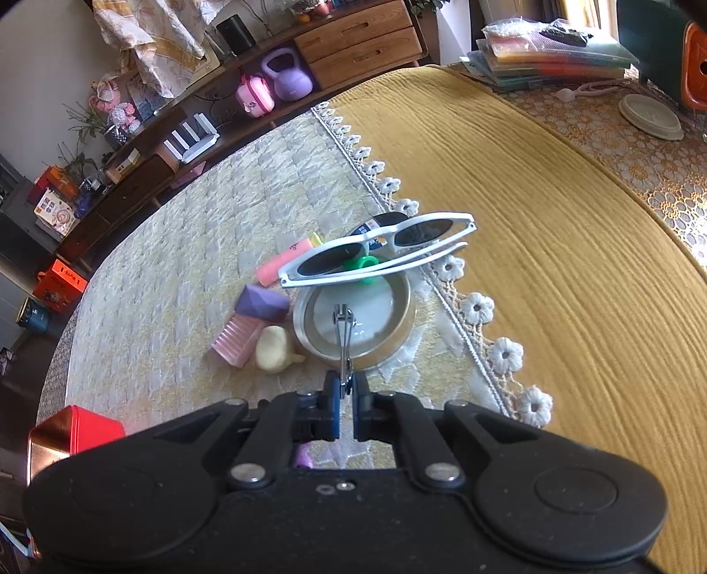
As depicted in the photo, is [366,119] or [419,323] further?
[366,119]

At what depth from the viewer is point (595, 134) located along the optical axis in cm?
21.5

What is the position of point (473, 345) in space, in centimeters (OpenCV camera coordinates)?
(7.2, 2.5, 17.7)

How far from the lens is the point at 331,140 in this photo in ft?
1.150

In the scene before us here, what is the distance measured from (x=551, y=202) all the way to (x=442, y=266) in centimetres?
10.1

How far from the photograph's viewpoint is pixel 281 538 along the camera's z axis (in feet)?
0.132

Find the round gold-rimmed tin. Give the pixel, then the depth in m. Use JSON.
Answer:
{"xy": [400, 327], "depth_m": 0.182}

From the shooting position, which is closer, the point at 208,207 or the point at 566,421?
the point at 566,421

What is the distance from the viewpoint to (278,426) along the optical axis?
7.4 cm

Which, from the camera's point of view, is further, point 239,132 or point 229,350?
point 239,132

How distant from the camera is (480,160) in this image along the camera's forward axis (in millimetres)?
248

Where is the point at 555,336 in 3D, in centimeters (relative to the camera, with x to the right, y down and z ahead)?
(11.8, 2.0, 15.9)

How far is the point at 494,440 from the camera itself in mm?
64

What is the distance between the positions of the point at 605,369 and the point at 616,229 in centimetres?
10.5

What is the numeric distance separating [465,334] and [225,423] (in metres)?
0.147

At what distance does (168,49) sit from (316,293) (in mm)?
1682

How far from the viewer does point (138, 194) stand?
4.754 ft

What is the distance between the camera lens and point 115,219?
1.524m
